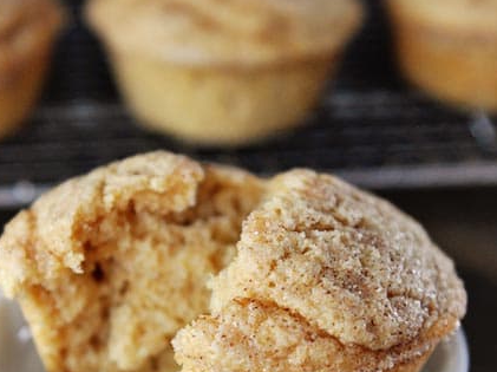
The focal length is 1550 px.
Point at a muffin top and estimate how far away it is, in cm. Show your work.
Pixel: (227, 2)
Opposite edges: (87, 5), (361, 5)
Apparent span = 361 - 87 = 274 px
True span: about 8.5 cm
Distance = focal length * true span / apparent span = 1550 * 8.5 / 274 = 48.1 cm
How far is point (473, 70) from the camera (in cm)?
51.2
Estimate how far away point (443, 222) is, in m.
0.461
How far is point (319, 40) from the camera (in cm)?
48.0
